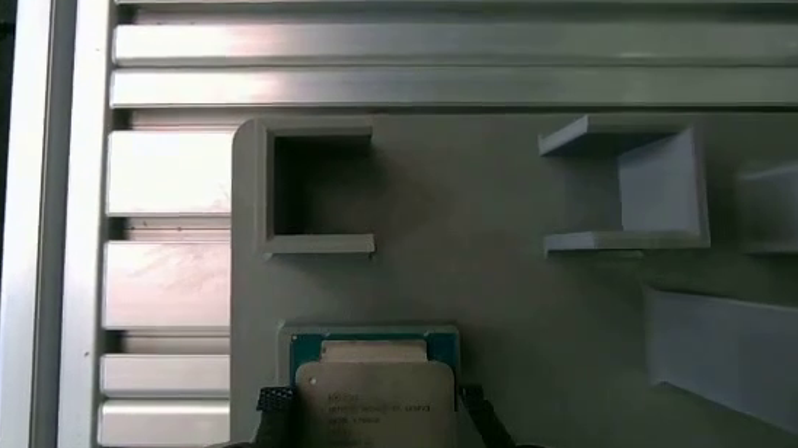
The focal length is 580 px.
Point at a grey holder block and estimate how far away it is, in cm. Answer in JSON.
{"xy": [638, 168], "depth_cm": 18.8}
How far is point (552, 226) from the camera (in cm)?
19.9
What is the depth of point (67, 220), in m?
0.209
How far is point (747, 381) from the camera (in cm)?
15.1
